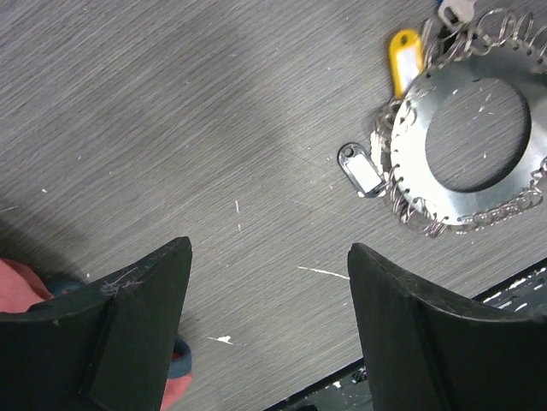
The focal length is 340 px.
- max dimension of the yellow-tagged key seen at 405,46: 36 mm
